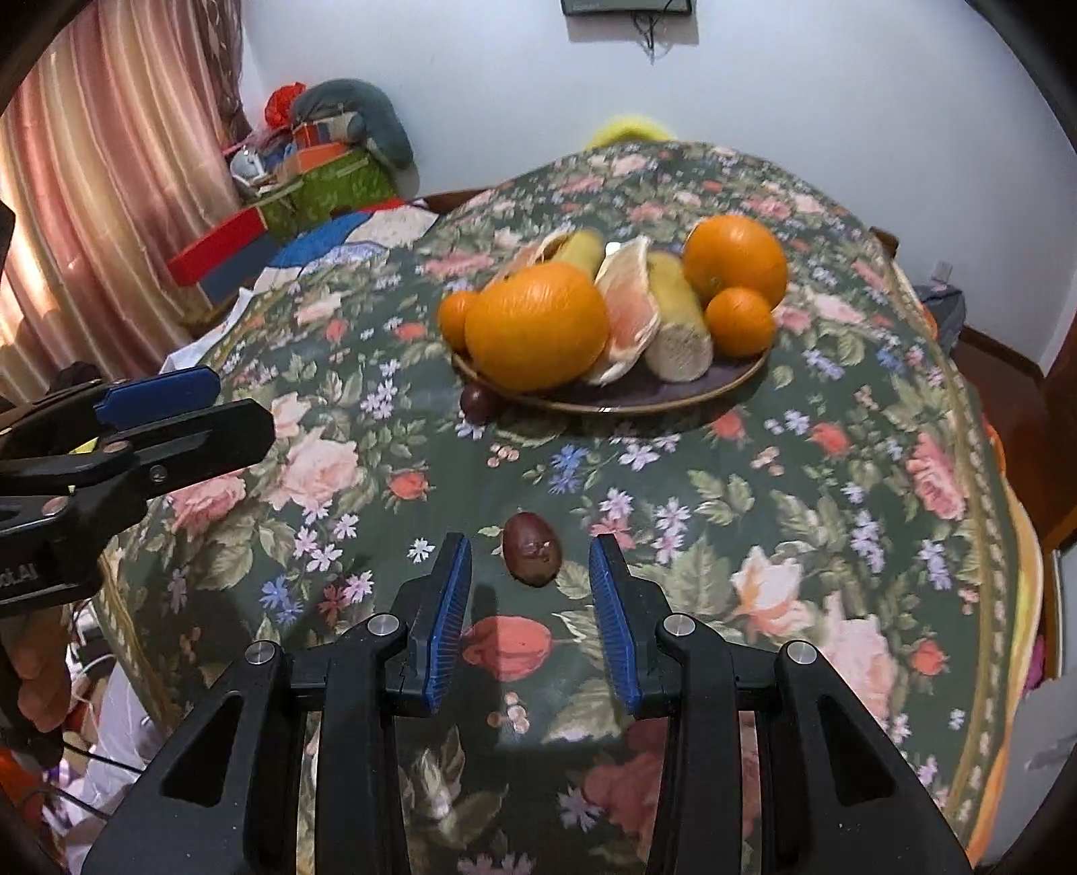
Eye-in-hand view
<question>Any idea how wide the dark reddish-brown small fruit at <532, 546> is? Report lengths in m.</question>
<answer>0.021 metres wide.</answer>
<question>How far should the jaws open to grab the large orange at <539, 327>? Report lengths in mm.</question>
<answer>Close to 65 millimetres.</answer>
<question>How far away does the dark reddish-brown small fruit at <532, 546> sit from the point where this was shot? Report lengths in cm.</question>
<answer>Roughly 14.7 centimetres.</answer>
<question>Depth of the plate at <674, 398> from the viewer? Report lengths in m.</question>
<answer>0.178 metres.</answer>
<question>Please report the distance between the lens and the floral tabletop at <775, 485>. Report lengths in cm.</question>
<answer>Maybe 15.5 centimetres.</answer>
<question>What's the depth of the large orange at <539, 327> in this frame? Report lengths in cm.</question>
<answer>Approximately 16.1 centimetres.</answer>
